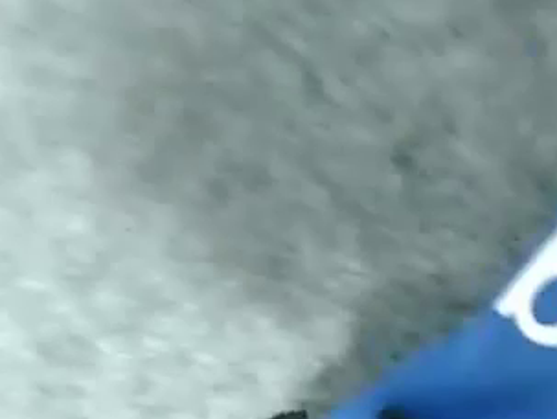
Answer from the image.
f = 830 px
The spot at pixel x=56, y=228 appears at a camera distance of 15.2cm.
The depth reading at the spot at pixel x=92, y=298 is 15.3cm.
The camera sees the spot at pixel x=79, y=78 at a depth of 14.5cm.
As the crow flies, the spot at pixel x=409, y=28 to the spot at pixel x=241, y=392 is 7.0cm.
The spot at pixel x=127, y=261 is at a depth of 15.0cm.
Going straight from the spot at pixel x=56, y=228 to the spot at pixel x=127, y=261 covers 1.4cm.
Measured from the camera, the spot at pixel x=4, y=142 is 15.1cm away.
